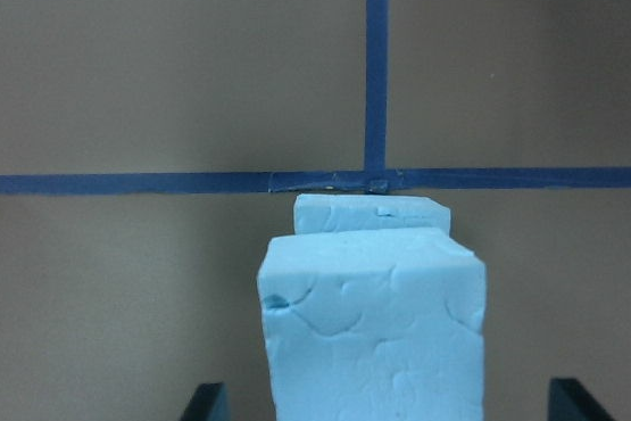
Horizontal and vertical move so the jaws point at the block at pixel 374,312? Give it in millimeters. Roughly is fine.
left 2 millimeters, up 22 millimeters
How far does the block at pixel 374,312 lie from the point of view of this shot? Give it in millimeters. Roughly is fine.
167 millimeters
